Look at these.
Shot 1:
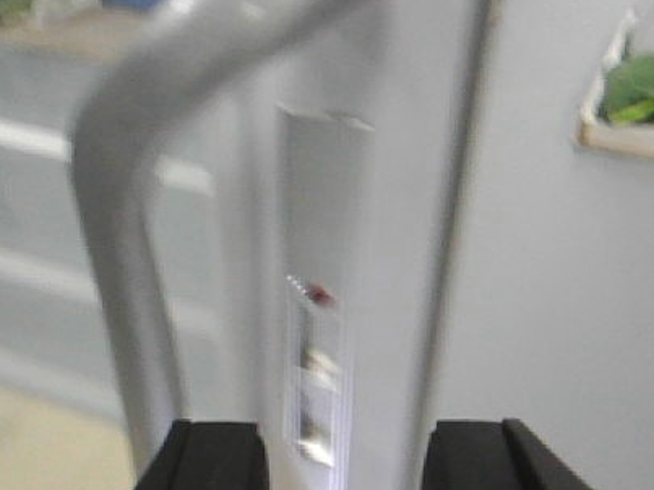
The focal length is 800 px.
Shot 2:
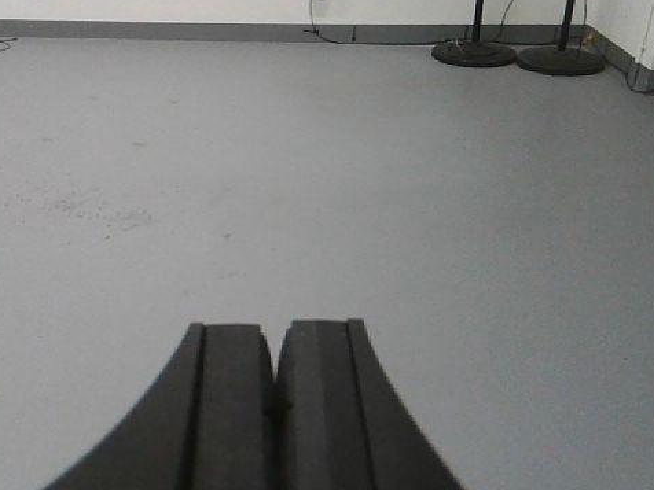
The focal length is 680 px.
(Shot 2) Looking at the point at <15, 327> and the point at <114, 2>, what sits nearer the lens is the point at <15, 327>.
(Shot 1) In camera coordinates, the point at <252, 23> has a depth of 9 in.
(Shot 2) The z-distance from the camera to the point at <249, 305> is 63 in.
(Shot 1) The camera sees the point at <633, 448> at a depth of 53 in.
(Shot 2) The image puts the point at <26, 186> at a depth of 81 in.
